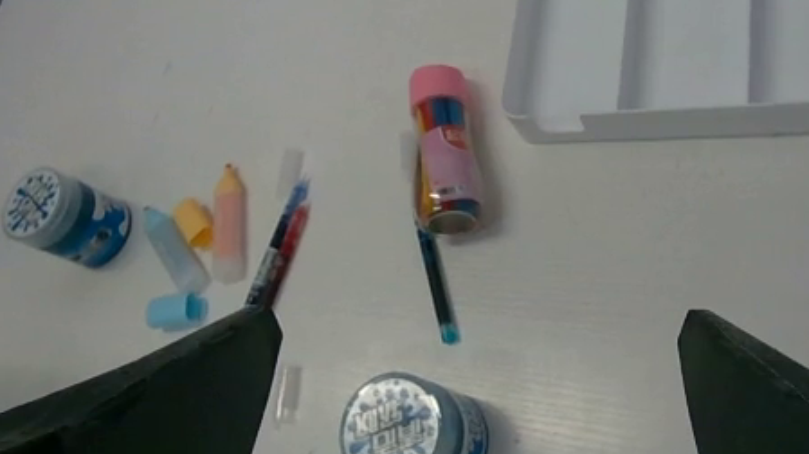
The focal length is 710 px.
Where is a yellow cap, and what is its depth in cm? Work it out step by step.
Pixel: (191, 217)
Opposite edges: (183, 200), (207, 247)
Size in pixels = √((207 − 183)² + (247 − 200)²) = 53 px
Physical size ≈ 4.5 cm
Depth = focal length × physical size / size in pixels = 710 × 4.5 / 53 = 60.3 cm
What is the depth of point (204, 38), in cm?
66.1
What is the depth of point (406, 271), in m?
0.501
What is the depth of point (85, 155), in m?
0.659
